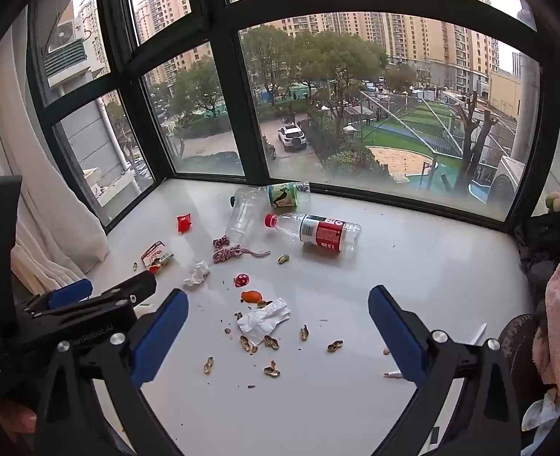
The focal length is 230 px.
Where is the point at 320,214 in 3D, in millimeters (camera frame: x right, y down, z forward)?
(104, -34, 575)

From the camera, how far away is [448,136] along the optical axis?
0.378 m

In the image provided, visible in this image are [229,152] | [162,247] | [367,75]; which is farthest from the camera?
[229,152]

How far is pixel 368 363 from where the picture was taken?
0.970 ft

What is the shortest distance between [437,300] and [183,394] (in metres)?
0.504

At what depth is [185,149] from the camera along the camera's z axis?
0.791 m

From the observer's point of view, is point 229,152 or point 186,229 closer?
point 186,229

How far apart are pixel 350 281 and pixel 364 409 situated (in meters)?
0.248

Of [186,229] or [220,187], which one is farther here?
[220,187]

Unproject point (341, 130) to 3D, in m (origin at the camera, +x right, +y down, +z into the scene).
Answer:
(0.154, -0.242, 0.506)

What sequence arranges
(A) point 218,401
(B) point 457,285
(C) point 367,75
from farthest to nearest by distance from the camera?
(C) point 367,75
(B) point 457,285
(A) point 218,401

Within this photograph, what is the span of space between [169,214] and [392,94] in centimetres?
74.6

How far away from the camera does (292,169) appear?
656 mm

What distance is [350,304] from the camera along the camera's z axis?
38.3 cm

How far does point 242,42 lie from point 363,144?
0.411 meters

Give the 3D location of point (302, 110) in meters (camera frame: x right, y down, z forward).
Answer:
(0.057, -0.298, 0.511)

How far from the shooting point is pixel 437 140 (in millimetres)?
401

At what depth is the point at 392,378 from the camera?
0.871 feet

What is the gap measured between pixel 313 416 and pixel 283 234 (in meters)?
0.401

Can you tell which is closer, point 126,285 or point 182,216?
point 126,285

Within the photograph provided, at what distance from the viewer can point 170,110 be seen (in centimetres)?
67.6

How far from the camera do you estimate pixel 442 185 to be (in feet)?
1.526

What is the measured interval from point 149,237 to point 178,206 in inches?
6.27
